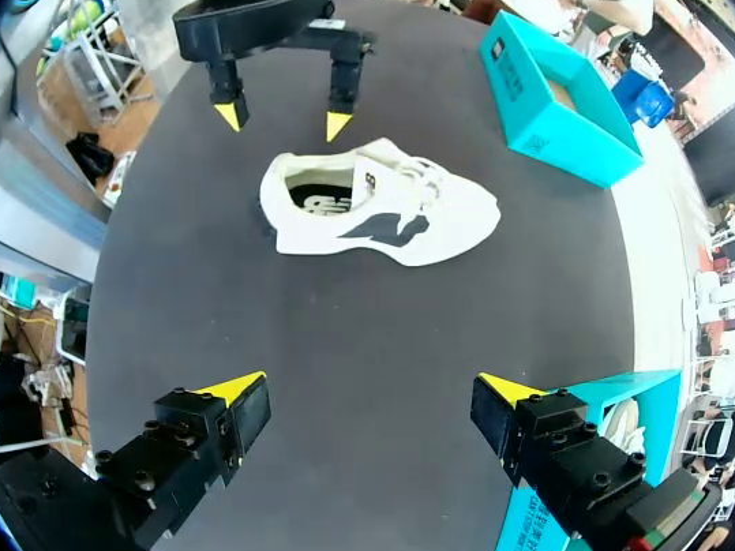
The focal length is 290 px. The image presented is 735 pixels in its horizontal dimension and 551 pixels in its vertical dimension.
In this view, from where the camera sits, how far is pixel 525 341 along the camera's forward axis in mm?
355

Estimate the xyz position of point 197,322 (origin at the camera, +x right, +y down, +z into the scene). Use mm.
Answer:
(-206, 57, 300)

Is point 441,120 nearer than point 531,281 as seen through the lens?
No

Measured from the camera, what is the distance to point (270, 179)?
0.247 metres

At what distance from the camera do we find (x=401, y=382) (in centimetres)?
32.0

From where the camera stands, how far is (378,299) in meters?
0.340

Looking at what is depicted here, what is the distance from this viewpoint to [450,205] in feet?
1.005

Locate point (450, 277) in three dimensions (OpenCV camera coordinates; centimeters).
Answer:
(10.7, 0.3, 36.0)

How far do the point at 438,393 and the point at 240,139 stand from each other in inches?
17.50

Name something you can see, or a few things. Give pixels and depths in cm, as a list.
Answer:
- shoe [381, 205]: 25.5 cm

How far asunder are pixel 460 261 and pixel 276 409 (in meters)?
0.296

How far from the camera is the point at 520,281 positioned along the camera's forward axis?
0.375m

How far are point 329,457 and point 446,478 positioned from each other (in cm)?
15.6

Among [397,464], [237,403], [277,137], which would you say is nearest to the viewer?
[237,403]

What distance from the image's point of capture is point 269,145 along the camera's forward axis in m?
0.368

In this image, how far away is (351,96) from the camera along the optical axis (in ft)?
0.606

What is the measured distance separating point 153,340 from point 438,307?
14.48 inches

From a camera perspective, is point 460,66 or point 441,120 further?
point 460,66
